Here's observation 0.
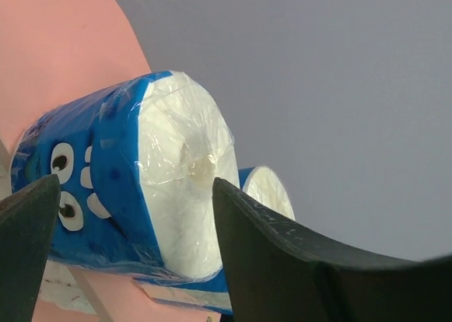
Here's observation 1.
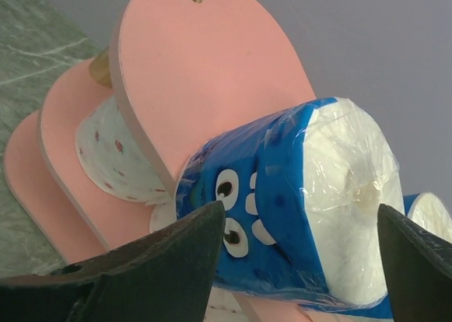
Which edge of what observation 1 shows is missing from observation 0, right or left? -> Left
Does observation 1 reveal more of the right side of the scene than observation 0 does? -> No
